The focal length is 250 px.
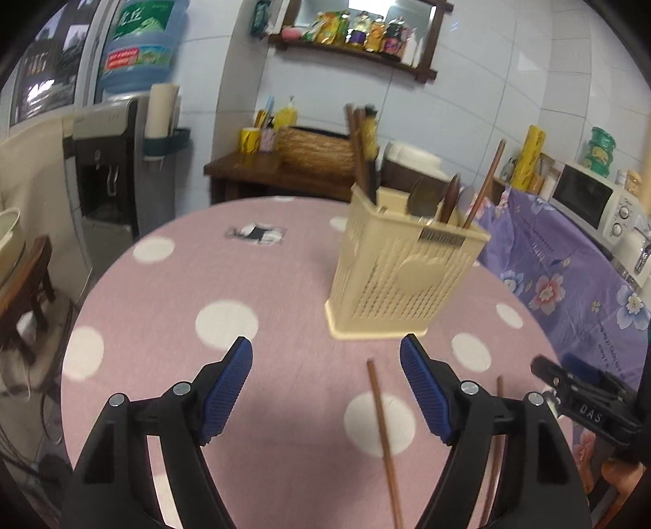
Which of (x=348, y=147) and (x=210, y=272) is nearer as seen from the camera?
(x=210, y=272)

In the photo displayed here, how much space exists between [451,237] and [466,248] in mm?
28

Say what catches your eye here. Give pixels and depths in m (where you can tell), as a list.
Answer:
- wooden shelf (358, 51)
- yellow cup (249, 139): 0.921 m
- water dispenser (108, 171)
- dark wooden side table (261, 173): 0.737 m
- blue bottle (140, 45)
- woven basket (315, 149): 0.719 m

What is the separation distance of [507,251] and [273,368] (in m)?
1.02

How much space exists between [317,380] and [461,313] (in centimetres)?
27.2

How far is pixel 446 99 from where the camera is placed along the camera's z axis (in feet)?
2.94

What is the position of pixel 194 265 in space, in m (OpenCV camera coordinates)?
(-0.187, -0.010, 0.319)

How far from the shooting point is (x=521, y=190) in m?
0.90

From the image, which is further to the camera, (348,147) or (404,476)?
(348,147)

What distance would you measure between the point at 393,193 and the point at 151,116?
70.8 centimetres

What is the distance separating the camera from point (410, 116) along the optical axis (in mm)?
977

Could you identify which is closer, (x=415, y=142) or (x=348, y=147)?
(x=348, y=147)

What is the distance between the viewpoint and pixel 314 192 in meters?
0.76

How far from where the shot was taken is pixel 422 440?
189mm

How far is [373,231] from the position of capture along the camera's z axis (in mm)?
195

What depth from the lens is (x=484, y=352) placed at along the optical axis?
30.1 centimetres

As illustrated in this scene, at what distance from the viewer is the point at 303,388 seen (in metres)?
0.22

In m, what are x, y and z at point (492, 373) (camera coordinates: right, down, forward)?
(0.230, 0.140, 0.269)
